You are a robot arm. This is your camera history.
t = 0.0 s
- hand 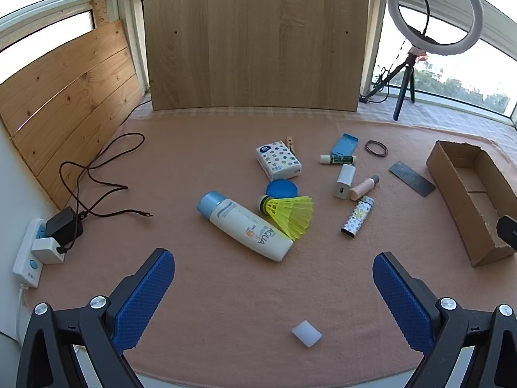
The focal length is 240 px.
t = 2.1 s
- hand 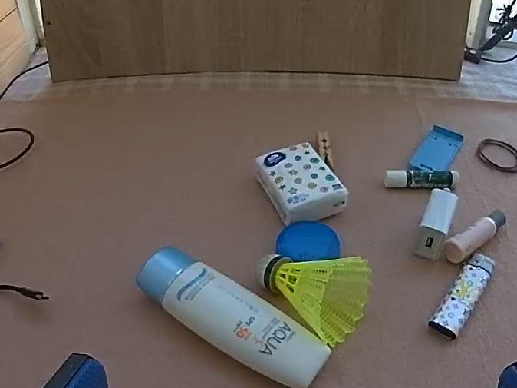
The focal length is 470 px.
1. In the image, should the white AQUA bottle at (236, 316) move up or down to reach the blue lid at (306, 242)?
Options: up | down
up
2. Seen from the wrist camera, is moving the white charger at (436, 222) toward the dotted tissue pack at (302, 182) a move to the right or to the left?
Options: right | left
left
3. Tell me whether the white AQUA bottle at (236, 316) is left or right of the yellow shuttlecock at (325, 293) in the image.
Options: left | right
left
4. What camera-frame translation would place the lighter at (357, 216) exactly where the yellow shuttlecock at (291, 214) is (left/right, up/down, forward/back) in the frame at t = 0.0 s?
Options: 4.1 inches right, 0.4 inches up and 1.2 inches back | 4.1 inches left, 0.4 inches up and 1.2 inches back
4.1 inches left, 0.4 inches up and 1.2 inches back
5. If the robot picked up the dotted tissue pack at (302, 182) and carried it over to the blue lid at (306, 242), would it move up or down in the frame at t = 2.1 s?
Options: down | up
down
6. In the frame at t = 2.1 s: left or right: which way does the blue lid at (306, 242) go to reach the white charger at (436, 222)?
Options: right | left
right
